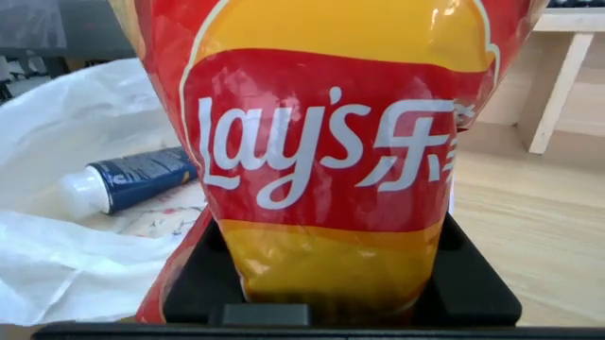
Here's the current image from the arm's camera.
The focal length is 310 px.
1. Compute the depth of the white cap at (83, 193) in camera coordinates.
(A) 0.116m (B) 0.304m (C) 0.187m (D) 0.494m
(B)
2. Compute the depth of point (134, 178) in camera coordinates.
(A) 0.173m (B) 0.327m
(B)
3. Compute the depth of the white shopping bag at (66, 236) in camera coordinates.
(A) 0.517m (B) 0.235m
(B)
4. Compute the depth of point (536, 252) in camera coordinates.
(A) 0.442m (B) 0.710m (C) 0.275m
(C)
